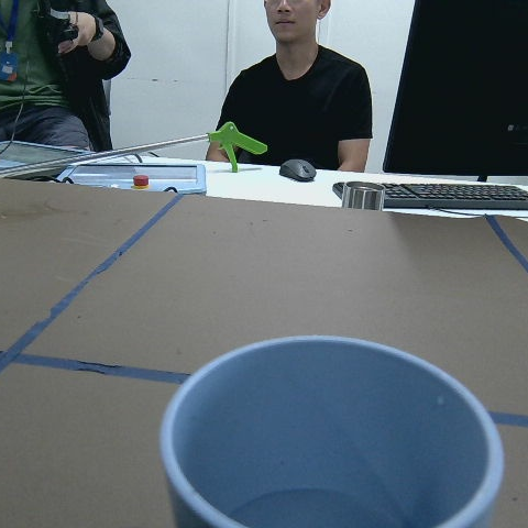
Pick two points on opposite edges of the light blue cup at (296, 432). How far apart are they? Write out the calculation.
True size ≈ 8.4 cm
Opposite edges: (161, 432), (496, 432)
Size in the image = 496 − 161 = 335 px
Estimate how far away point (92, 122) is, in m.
1.74
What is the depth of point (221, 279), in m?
0.45
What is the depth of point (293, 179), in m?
1.23
